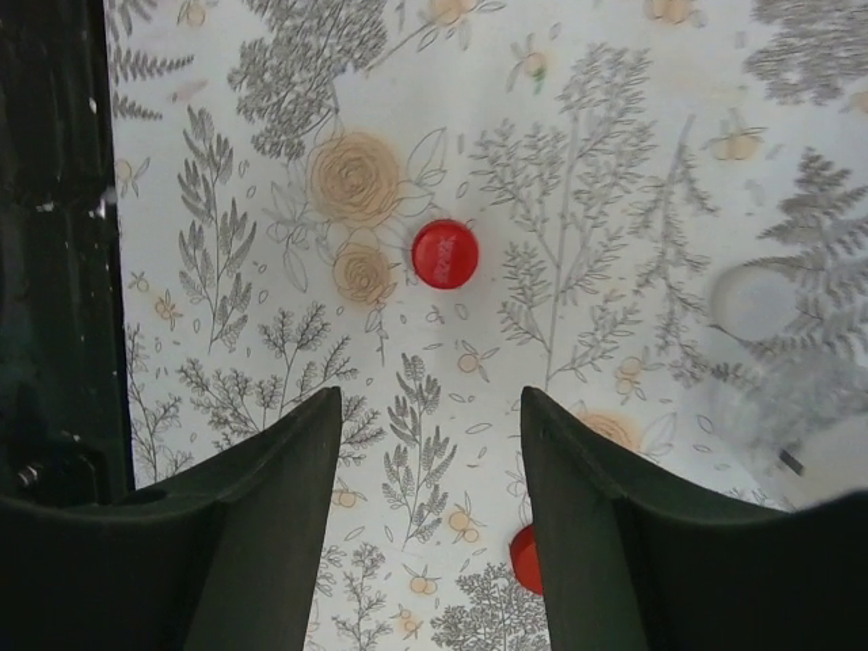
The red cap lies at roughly 0.229 m from the camera.
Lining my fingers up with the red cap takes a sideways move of 0.006 m right.
